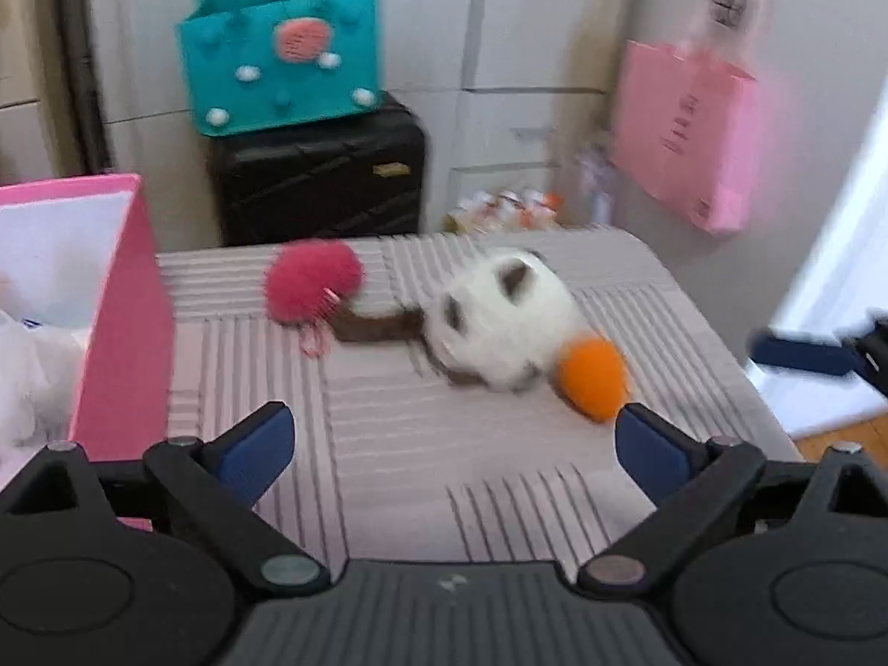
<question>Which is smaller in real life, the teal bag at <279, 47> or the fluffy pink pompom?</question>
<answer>the fluffy pink pompom</answer>
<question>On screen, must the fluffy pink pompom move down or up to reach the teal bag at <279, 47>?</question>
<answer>up</answer>
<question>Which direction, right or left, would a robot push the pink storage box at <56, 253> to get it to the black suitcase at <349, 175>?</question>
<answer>right</answer>
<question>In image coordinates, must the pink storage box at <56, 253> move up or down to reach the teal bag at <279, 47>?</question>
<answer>up</answer>
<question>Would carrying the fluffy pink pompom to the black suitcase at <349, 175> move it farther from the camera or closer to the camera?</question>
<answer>farther</answer>
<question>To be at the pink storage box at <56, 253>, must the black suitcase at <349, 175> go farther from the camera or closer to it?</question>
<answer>closer</answer>
